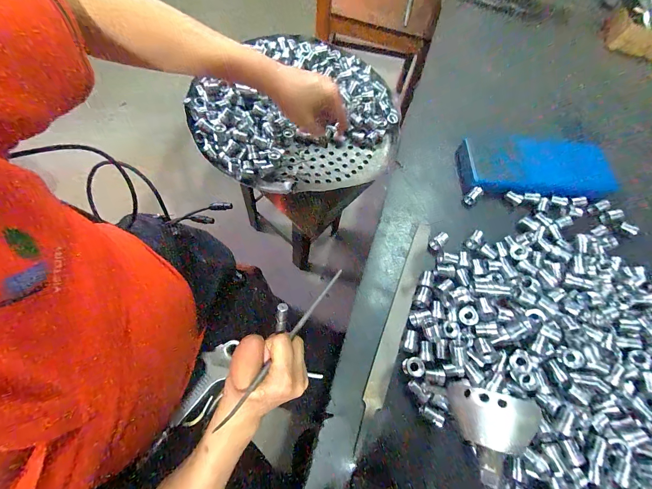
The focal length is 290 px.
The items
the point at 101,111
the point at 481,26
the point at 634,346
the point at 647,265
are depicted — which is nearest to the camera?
the point at 634,346

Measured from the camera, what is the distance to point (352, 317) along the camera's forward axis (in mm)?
375

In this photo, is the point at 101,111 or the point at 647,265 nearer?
the point at 647,265

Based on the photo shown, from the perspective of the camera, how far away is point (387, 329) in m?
0.361

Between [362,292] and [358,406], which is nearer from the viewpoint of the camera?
[358,406]

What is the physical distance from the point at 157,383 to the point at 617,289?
622 millimetres

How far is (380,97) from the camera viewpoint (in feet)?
1.835

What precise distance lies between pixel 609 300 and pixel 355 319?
0.336 m

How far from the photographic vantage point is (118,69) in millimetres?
1096

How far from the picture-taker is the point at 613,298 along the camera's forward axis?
38.5 cm

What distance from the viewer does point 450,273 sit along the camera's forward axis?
38.4 cm

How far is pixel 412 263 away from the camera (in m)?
0.402

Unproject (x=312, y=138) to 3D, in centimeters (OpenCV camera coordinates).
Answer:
(-2.6, -19.9, 54.1)

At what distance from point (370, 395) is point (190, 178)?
1099mm

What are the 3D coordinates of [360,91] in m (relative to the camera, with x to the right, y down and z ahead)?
(0.069, -0.302, 0.566)

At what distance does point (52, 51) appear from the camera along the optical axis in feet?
0.715

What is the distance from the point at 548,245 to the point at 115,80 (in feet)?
4.865

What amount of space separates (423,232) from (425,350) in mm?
166

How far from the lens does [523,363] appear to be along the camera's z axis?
0.332m

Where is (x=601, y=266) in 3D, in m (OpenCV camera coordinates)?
(0.386, 0.031, 0.400)

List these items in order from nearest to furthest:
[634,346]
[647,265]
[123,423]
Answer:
1. [123,423]
2. [634,346]
3. [647,265]

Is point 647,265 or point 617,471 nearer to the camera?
point 617,471

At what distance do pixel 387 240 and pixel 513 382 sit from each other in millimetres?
224
